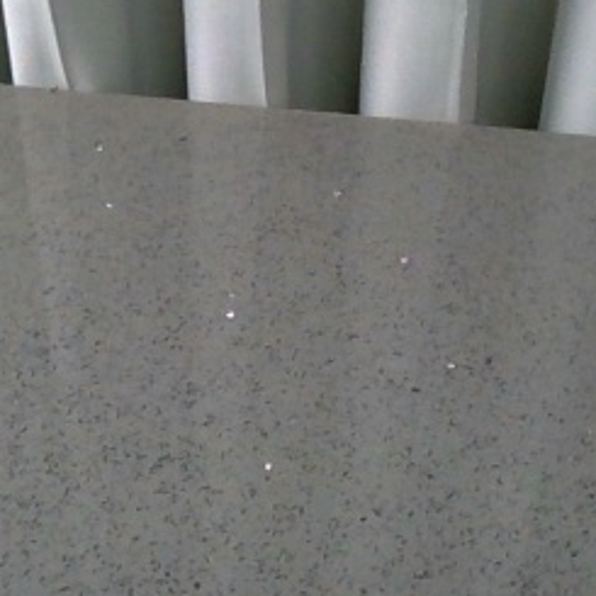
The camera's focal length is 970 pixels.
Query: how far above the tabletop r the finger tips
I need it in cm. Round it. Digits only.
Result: 24
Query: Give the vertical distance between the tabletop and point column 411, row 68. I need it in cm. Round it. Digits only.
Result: 4
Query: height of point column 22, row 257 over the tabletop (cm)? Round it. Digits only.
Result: 0
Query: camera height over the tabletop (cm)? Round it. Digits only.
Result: 31
